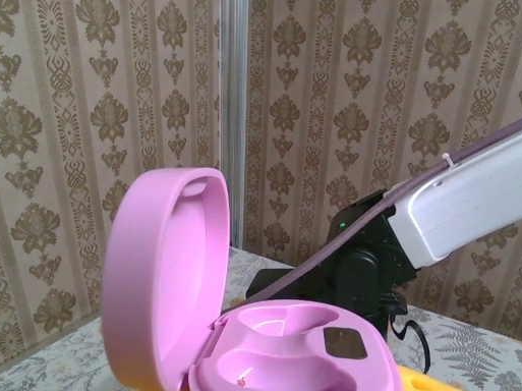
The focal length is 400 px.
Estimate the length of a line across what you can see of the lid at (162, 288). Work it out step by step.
Real size ≈ 3.6 cm
Edges: (147, 389), (180, 169)
Size in pixels = √((180 - 147)² + (389 - 169)²) = 222 px
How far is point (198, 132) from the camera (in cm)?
78.7
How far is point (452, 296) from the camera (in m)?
0.747
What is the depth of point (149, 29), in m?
0.621
